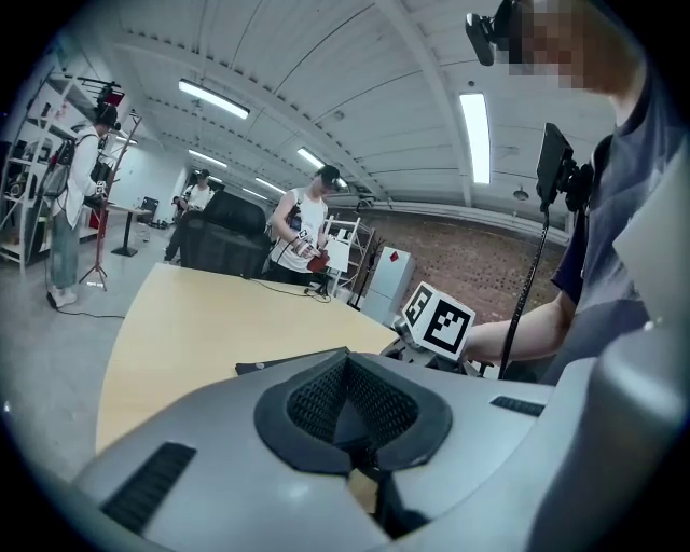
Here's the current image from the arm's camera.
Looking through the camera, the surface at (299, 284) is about 122cm away.
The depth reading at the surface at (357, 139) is 216cm.
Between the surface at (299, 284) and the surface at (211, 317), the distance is 86cm.
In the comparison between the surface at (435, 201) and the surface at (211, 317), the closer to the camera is the surface at (211, 317).
